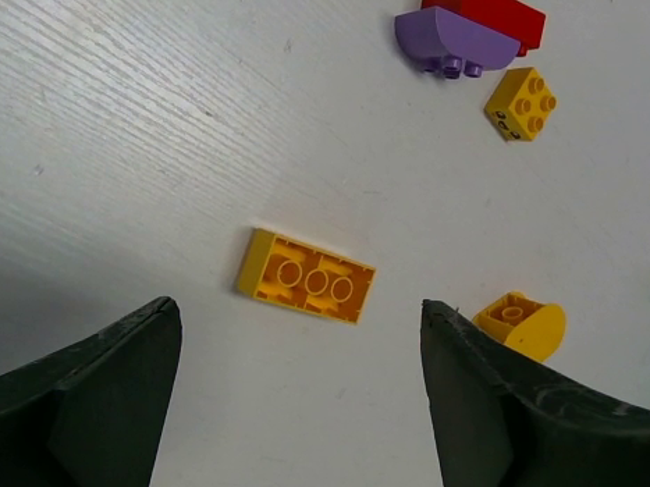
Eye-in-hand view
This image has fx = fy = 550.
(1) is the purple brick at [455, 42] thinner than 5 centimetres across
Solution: Yes.
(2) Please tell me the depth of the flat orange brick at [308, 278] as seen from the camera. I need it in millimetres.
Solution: Its depth is about 278 millimetres.
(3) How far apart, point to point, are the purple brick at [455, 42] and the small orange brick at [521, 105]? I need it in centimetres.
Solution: Close to 7.0 centimetres.
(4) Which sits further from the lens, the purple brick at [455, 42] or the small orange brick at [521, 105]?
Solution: The small orange brick is more distant.
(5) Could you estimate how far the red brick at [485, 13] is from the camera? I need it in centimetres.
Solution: It's roughly 27.9 centimetres from the lens.
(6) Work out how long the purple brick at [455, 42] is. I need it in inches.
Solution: Probably 2.5 inches.
